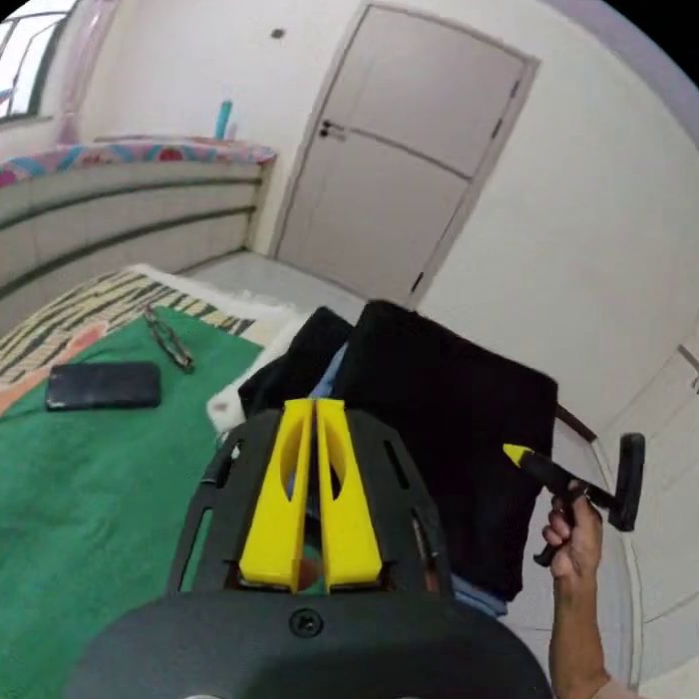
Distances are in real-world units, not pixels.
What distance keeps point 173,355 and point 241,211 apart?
1.99 meters

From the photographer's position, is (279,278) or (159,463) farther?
(279,278)

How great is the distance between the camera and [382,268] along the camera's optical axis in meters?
2.27

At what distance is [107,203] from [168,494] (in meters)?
1.30

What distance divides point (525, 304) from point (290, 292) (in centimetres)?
183.7

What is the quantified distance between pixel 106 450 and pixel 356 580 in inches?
16.29

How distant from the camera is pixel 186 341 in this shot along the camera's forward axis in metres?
0.49

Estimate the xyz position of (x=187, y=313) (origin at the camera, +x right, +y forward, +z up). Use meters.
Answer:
(-0.343, 0.547, 0.090)

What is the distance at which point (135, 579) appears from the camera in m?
0.17

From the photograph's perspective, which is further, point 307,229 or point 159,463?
point 307,229

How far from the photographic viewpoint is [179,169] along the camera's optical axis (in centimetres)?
117.2

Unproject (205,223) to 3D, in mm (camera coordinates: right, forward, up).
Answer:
(-920, 1661, 883)

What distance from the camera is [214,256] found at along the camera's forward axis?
6.500 feet

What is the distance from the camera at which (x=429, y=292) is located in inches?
88.18

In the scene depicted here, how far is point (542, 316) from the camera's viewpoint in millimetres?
2046

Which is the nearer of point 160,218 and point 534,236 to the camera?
point 160,218

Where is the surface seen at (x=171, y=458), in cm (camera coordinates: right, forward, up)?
(-24.6, 31.5, -14.2)

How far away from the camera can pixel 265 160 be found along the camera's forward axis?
6.160 feet

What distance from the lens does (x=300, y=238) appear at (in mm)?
2276

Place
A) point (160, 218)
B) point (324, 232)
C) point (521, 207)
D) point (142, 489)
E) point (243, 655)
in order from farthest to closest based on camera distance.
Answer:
1. point (324, 232)
2. point (521, 207)
3. point (160, 218)
4. point (142, 489)
5. point (243, 655)

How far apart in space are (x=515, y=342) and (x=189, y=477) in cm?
252.9

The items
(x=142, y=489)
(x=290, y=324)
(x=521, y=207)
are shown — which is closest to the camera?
(x=142, y=489)
